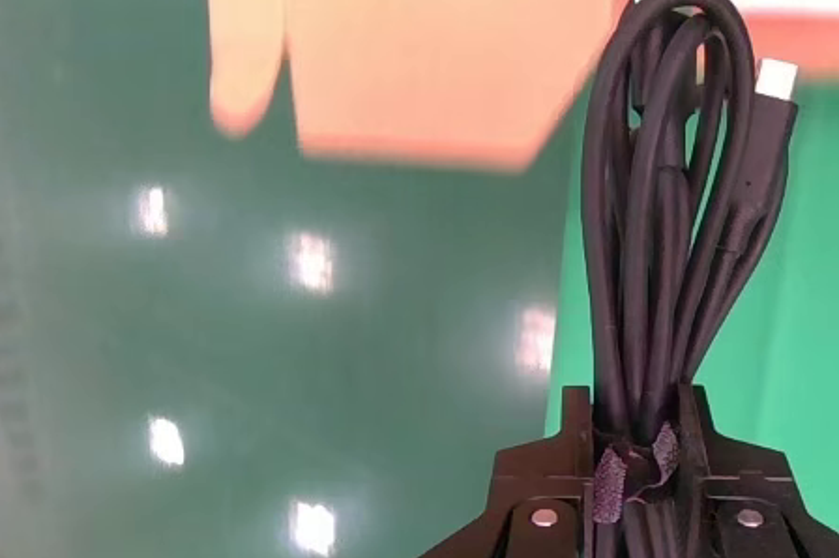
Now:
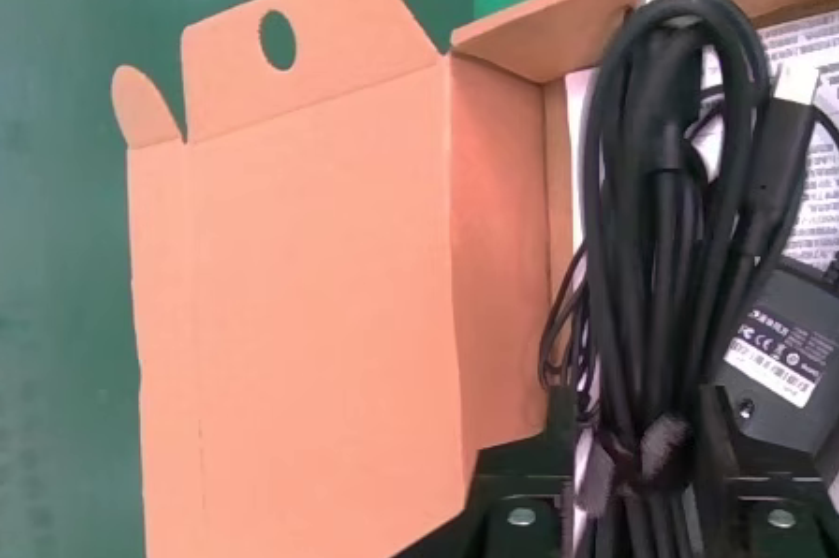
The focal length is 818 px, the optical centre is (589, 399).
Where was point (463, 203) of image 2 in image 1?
out of view
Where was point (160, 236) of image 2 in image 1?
out of view
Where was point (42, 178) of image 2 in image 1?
out of view
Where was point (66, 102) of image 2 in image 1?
out of view
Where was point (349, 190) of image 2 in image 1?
out of view
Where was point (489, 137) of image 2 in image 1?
out of view
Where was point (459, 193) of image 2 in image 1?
out of view
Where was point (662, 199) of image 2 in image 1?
moved
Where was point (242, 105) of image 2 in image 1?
out of view
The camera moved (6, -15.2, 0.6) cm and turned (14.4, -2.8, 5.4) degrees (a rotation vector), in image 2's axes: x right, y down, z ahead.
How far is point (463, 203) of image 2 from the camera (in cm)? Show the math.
In image 1: out of view, so can't triangulate
Depth by eye: about 30.1 cm
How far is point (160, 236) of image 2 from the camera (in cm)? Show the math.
In image 1: out of view, so can't triangulate
Depth by eye: about 42.0 cm
